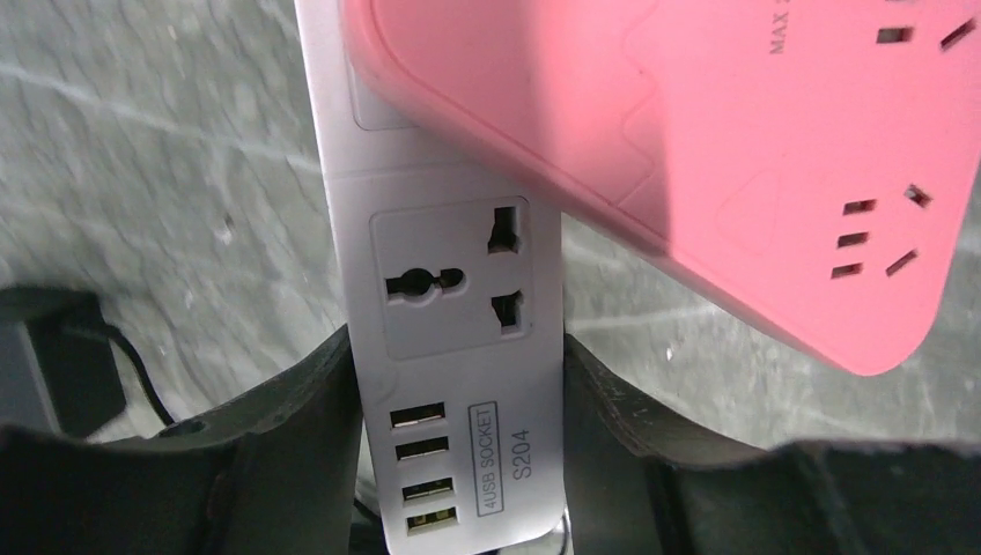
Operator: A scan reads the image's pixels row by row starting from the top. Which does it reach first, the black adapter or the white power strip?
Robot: the white power strip
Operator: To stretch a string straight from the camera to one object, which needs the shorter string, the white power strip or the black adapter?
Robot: the white power strip
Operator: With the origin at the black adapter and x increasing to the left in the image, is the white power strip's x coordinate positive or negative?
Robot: negative
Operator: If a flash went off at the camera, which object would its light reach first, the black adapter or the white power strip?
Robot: the white power strip
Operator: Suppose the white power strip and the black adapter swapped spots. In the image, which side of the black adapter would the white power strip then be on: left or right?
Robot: left
